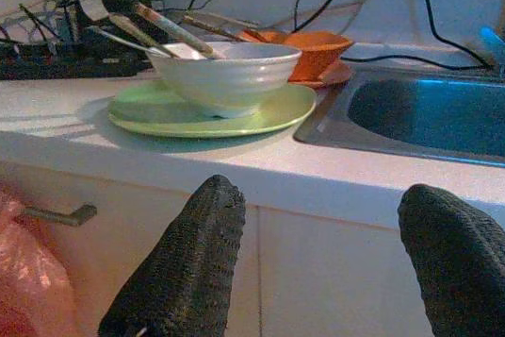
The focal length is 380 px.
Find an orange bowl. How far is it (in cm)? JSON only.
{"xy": [331, 48], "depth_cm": 52.9}
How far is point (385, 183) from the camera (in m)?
0.294
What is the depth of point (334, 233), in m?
0.323
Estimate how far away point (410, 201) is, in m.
0.099
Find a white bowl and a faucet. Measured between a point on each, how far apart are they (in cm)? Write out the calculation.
White bowl: pixel (230, 86), depth ≈ 36.6 cm
Faucet: pixel (502, 45), depth ≈ 61.7 cm
Gap across the image ≈ 42.2 cm
Depth gap = 61.7 − 36.6 = 25.1 cm
Distance = √(gap across the image² + depth gap²) = √(42.2² + 25.1²) = 49.1 cm
